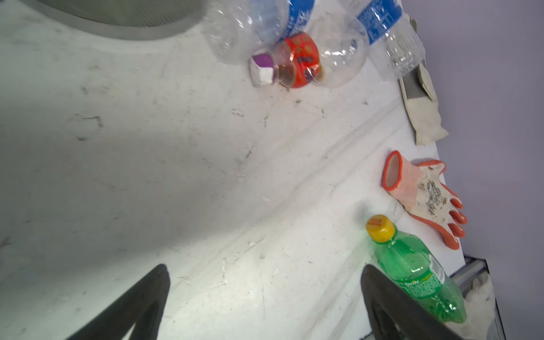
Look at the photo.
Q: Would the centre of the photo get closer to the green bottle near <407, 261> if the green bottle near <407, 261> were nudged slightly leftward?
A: Yes
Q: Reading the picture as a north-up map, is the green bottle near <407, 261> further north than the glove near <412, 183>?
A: No
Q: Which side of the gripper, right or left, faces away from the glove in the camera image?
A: Left
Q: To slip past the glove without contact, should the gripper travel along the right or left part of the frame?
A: Left
